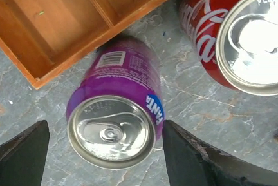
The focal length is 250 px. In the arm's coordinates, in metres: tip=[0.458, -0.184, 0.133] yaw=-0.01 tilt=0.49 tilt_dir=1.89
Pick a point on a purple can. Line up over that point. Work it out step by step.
Purple can: at (114, 123)
Spot straight below the gripper: (104, 123)
Gap right in the image ≈ 0.006 m
Gap up in the image ≈ -0.001 m
Image right, in the arm's axes = (cos(yaw), sin(yaw)) = (cos(-0.01), sin(-0.01)) = (1.000, -0.010)
Image up, in the arm's axes = (-sin(yaw), cos(yaw)) = (0.010, 1.000)
Move = gap right × image right + gap up × image up = 0.006 × (1.000, -0.010) + (-0.001) × (0.010, 1.000) = (0.006, -0.001) m
New position = tip + move = (0.458, -0.184) + (0.006, -0.001) = (0.464, -0.185) m
Distance to move = √(0.006² + (-0.001)²) = 0.006 m
Lined up before the move (within 0.02 m)? 0.006 < 0.02, so yes
